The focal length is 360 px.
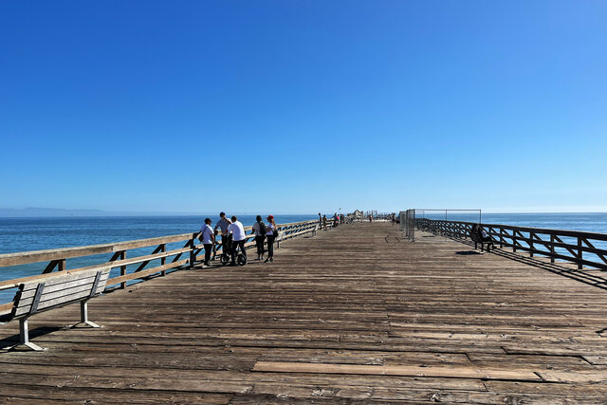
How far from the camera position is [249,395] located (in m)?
3.27

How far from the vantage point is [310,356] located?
13.6ft

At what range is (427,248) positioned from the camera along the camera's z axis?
17359mm

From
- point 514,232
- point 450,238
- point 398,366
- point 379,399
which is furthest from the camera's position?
point 450,238

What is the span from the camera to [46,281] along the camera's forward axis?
4.36 meters

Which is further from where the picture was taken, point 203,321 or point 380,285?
point 380,285

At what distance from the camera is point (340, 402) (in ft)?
10.2

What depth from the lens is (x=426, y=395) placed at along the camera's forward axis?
3.25 metres

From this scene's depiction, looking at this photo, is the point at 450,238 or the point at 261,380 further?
the point at 450,238

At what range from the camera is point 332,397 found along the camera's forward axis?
319cm

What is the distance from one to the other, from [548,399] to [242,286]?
629cm

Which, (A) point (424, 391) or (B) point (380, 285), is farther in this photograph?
(B) point (380, 285)

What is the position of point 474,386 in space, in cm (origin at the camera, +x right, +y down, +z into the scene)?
(160, 172, 339)

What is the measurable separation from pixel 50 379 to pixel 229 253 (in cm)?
851

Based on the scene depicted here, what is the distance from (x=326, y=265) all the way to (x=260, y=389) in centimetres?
856

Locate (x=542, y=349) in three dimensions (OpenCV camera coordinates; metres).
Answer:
(2.85, 1.75, 4.33)

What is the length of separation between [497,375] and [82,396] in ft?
13.0

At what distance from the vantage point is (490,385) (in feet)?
11.2

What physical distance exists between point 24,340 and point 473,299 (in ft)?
23.4

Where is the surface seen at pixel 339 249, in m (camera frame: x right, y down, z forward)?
(1.65, 2.20, 16.84)

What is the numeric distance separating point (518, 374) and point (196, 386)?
125 inches

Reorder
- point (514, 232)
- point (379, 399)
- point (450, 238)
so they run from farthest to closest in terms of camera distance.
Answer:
point (450, 238) > point (514, 232) > point (379, 399)

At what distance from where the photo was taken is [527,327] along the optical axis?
520 centimetres
